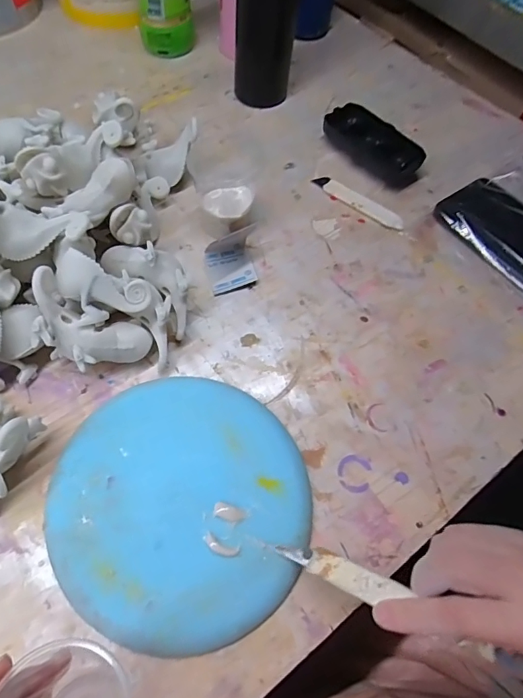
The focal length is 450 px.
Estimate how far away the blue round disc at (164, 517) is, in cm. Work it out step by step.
Endpoints: (179, 376), (178, 657)
Real size: about 20.1 cm
Size in pixels = sqrt((179 - 178)^2 + (657 - 376)^2) = 281 px
Distance from the camera = focal length * real size / size in pixels = 450 * 20.1 / 281 = 32.2 cm
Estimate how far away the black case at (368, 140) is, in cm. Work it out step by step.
Endpoints: (324, 116), (417, 176)
Real size: about 11.9 cm
Size in pixels = sqrt((417 - 324)^2 + (176 - 116)^2) = 111 px
Distance from the camera = focal length * real size / size in pixels = 450 * 11.9 / 111 = 48.2 cm
